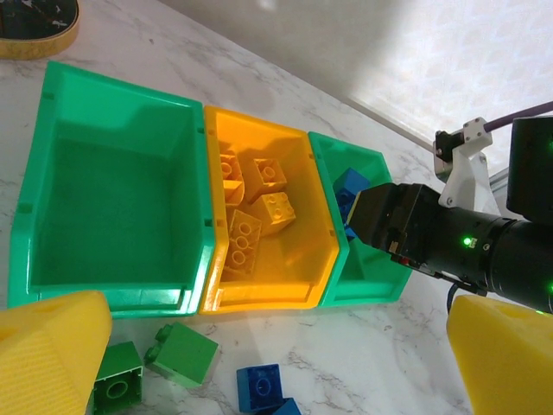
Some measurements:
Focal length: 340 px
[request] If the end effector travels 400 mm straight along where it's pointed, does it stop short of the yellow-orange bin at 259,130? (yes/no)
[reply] no
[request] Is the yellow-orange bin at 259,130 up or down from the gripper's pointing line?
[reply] down
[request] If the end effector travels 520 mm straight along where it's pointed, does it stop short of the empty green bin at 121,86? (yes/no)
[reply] no
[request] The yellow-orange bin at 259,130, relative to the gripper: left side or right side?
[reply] left
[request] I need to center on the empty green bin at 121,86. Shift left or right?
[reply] left
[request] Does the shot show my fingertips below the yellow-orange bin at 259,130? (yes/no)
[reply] yes
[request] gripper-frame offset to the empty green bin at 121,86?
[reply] 128 mm left, 23 mm up and 209 mm forward
